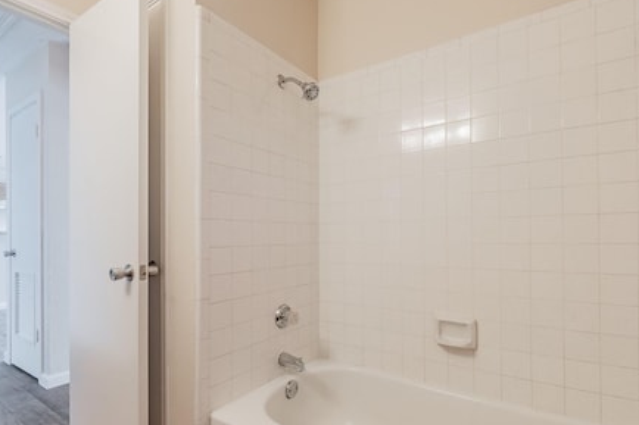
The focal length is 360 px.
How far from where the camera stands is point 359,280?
1882 millimetres

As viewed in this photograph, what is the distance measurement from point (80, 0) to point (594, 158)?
2281 millimetres

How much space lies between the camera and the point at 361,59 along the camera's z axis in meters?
1.97

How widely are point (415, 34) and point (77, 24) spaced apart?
1.54m

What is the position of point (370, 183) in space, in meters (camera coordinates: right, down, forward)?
(0.26, -0.14, 1.89)

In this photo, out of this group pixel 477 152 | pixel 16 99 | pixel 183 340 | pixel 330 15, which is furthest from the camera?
pixel 16 99

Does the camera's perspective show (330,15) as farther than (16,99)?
No

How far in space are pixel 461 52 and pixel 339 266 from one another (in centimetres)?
117

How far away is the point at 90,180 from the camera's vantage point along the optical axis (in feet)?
5.00

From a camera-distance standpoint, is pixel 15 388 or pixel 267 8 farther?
pixel 15 388

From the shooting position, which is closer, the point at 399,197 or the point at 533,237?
the point at 533,237

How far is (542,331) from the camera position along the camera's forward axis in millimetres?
1416

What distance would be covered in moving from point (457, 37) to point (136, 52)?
1.35m

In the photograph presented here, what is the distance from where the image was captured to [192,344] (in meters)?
1.32

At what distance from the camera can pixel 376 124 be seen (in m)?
1.89

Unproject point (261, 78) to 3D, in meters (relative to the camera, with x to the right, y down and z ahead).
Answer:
(-0.27, -0.60, 1.69)

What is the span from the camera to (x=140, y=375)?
1.26 m

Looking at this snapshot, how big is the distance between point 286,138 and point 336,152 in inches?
12.6

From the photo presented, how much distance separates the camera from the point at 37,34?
2.43 m

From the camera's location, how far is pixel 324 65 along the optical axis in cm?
209

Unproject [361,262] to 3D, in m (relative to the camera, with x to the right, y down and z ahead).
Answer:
(0.22, 0.27, 1.88)

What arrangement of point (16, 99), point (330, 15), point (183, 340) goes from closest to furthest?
1. point (183, 340)
2. point (330, 15)
3. point (16, 99)

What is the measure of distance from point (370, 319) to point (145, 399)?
1.09m
